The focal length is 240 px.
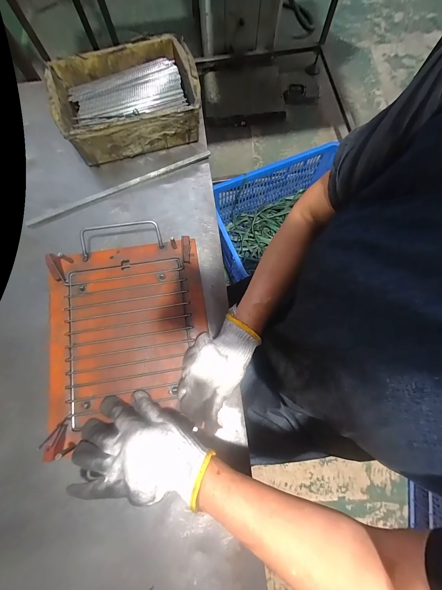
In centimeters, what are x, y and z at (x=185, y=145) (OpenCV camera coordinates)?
(-7.0, -29.5, 48.3)

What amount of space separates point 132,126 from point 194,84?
0.434 ft

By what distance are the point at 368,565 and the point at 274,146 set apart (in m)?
1.49

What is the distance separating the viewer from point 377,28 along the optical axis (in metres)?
1.36

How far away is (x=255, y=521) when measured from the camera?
24.2 centimetres

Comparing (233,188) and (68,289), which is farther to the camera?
(233,188)

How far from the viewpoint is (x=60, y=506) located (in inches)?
13.74

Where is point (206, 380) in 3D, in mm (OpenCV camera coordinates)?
(-17, 103, 295)

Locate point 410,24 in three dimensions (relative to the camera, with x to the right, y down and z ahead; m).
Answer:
(1.037, -1.483, 1.335)

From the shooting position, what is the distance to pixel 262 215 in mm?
1136

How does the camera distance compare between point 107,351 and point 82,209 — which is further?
point 82,209

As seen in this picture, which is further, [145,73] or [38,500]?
[145,73]

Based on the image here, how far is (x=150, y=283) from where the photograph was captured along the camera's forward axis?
1.335 feet

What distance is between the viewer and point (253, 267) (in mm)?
1119

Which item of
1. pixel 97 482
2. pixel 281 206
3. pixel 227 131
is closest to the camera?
pixel 97 482

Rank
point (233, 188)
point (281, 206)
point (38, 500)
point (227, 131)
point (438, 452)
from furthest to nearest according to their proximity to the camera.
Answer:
point (227, 131) → point (281, 206) → point (233, 188) → point (38, 500) → point (438, 452)

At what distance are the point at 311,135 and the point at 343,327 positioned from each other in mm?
1431

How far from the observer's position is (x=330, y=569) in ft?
0.69

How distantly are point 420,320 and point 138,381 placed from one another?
1.154 ft

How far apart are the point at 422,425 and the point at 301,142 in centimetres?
147.1

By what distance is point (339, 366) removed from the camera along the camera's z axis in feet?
0.79

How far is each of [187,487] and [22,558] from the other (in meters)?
0.28

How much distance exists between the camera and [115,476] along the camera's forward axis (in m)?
0.29
